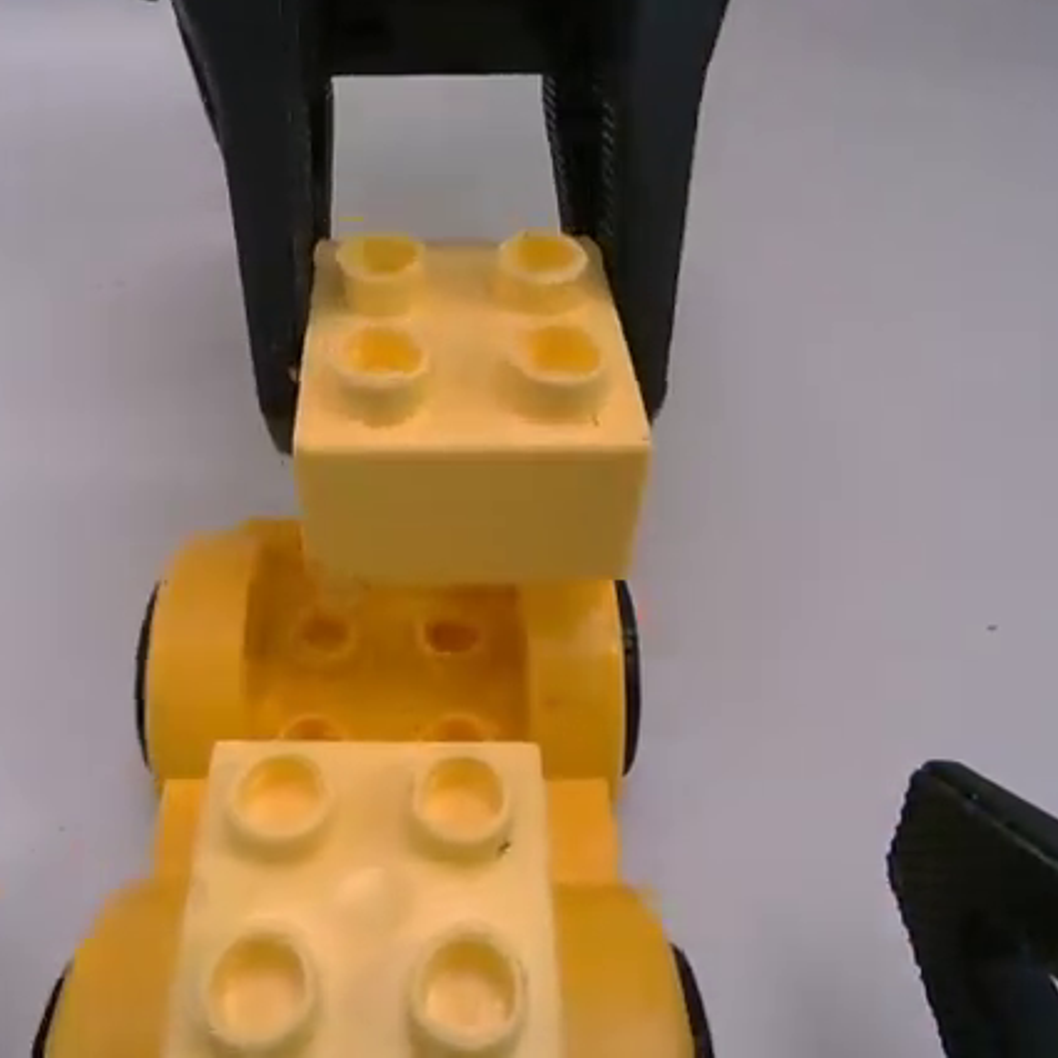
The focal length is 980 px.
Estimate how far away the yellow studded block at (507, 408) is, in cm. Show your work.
Physical size ≈ 3.3 cm
Endpoints: (296, 412), (640, 407)
Apparent size = √((640 - 296)² + (412 - 407)²) = 344 px
Distance = focal length · physical size / apparent size = 980 · 3.3 / 344 = 9.4 cm
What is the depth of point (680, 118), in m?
0.101
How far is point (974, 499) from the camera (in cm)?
17.2
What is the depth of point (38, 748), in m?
0.138
